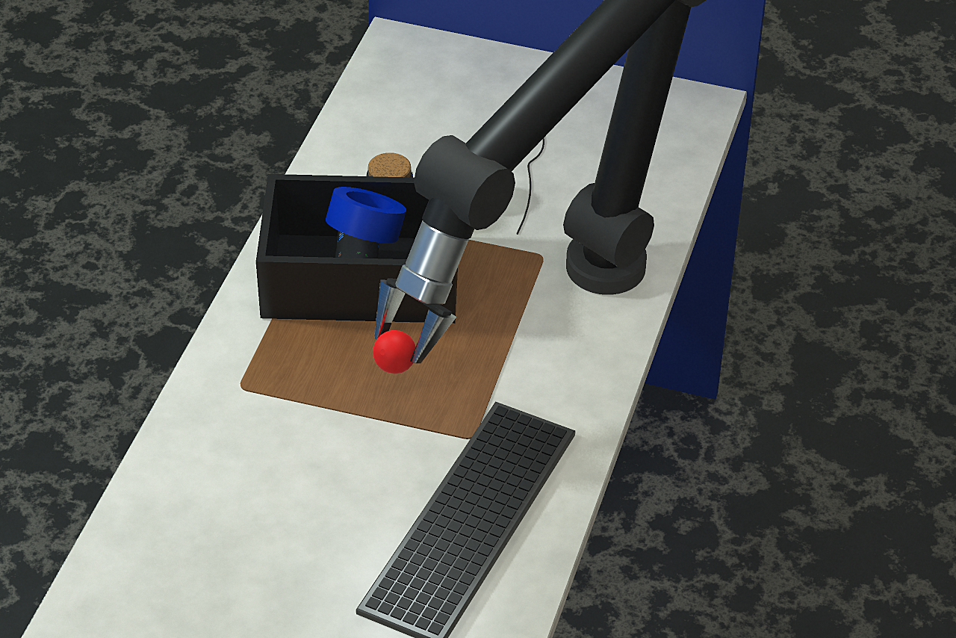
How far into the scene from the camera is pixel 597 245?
3490 mm

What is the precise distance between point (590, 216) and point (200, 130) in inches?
68.18

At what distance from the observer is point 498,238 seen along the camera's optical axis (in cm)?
363.7

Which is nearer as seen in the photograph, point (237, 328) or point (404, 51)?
point (237, 328)

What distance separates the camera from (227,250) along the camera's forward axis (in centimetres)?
473.6

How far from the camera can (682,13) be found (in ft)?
10.801

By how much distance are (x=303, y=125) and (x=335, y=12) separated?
1.367 ft

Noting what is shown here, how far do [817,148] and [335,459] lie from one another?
202.4 cm

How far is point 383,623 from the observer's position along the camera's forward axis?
3.081m

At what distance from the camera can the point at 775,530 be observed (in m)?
4.213

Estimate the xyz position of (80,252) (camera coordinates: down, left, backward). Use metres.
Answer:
(-0.137, 0.827, -4.727)

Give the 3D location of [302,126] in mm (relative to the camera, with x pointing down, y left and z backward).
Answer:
(-425, 387, -5023)

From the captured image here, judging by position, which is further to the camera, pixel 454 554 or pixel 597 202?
pixel 597 202

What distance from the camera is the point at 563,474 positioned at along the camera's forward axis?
3.282 meters

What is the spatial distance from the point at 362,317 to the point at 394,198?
207 millimetres

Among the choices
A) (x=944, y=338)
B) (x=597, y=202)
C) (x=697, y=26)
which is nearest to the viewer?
(x=597, y=202)

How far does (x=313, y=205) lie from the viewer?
3.584 metres
